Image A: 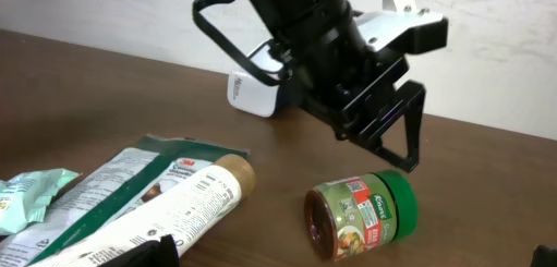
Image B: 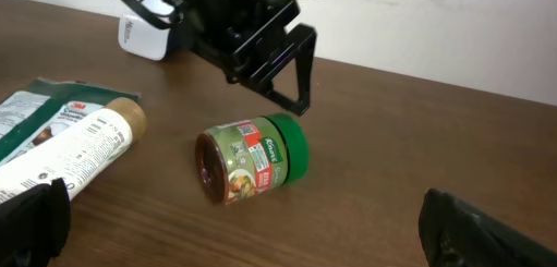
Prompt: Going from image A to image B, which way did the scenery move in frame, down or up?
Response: up

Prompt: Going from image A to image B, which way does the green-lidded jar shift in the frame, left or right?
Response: left

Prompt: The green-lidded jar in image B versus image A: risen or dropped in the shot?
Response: risen

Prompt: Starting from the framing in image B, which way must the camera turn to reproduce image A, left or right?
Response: left

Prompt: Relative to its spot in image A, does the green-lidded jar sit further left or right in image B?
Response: left

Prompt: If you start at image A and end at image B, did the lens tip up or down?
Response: down

